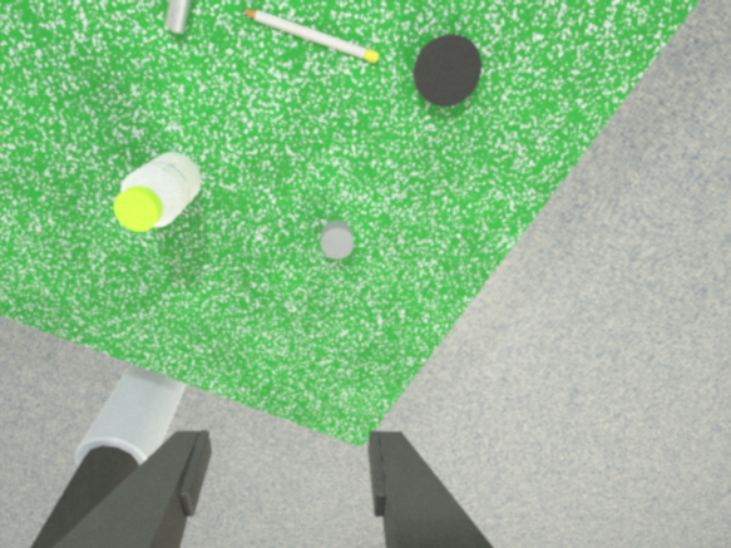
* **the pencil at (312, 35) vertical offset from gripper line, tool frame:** Up 10.2 cm.
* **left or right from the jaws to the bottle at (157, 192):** Left.
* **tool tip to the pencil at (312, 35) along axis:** 31.0 cm.
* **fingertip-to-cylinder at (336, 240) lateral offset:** Right 1.8 cm.
